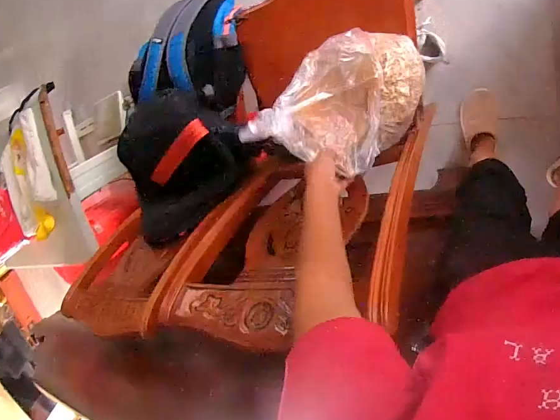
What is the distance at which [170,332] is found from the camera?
645 millimetres

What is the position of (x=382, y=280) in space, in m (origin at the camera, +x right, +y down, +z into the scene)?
(0.130, 0.091, 0.479)

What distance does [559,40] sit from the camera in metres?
0.863

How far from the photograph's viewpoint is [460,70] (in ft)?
3.647

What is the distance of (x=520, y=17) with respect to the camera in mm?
926

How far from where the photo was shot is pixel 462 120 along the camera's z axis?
3.721ft

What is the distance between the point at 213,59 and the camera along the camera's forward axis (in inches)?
36.72

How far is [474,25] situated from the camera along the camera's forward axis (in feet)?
3.385

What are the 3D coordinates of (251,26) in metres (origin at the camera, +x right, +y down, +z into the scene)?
(-0.099, -0.430, 0.864)

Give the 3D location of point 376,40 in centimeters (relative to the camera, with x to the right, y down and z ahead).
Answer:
(16.4, -32.9, 68.6)

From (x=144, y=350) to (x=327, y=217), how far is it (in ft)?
1.440

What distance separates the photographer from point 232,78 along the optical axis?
3.111 feet

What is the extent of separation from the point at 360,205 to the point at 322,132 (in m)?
0.156

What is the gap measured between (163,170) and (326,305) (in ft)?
2.479

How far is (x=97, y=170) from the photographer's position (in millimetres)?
1269
